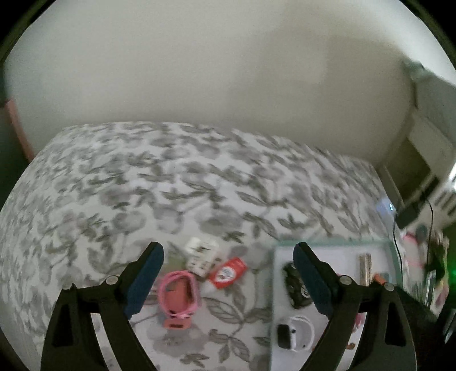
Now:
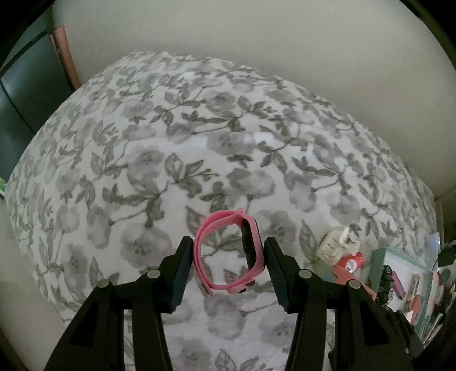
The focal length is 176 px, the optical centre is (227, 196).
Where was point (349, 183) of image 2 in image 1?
[224, 195]
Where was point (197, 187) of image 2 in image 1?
[93, 233]
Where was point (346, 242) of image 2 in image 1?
[199, 250]
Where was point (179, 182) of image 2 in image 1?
[84, 232]
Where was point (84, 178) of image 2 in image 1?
[35, 239]
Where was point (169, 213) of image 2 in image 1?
[80, 254]
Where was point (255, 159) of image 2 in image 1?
[132, 202]
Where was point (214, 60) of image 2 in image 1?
[118, 124]
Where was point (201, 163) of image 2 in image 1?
[97, 215]
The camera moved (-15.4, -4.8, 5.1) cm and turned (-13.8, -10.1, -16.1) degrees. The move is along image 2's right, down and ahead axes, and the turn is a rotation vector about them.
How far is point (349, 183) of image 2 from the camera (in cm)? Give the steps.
In image 1: (224, 195)
Lens distortion: too large to triangulate
Estimated depth ~ 25.2 cm
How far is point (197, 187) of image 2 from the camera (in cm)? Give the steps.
In image 1: (93, 233)
Lens distortion: too large to triangulate
Estimated depth ~ 23.0 cm
